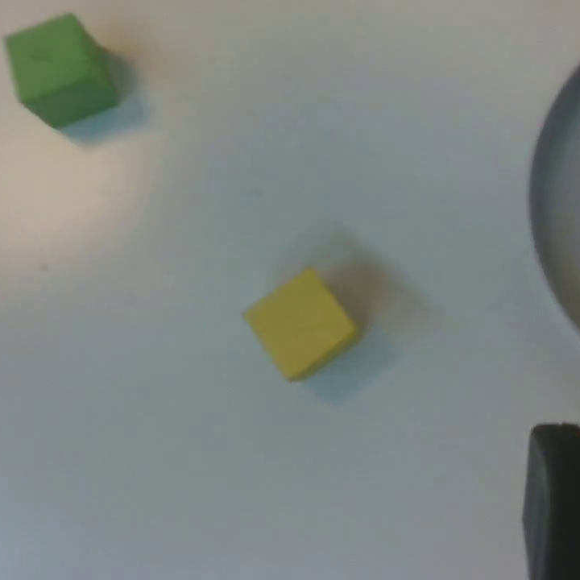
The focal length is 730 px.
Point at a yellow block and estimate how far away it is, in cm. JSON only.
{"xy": [300, 322], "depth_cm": 30.1}
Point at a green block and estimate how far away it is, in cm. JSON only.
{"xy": [60, 68], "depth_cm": 32.6}
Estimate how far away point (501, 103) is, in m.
0.35
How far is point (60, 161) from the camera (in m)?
0.36
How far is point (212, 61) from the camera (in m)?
0.37
